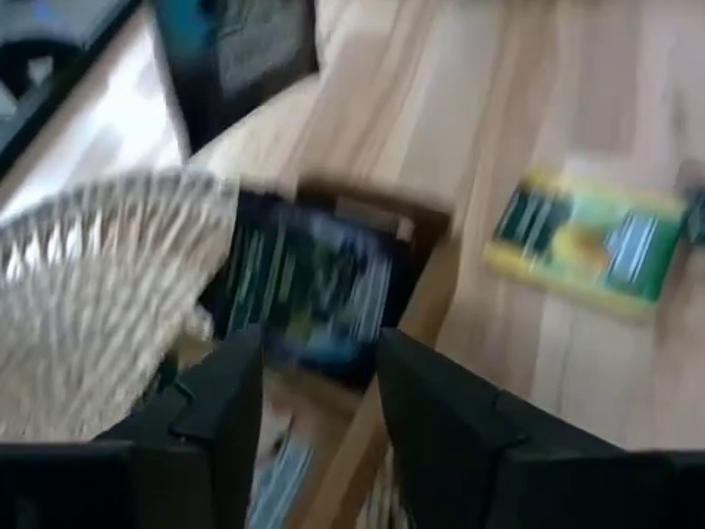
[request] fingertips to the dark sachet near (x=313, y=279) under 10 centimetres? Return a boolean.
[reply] true
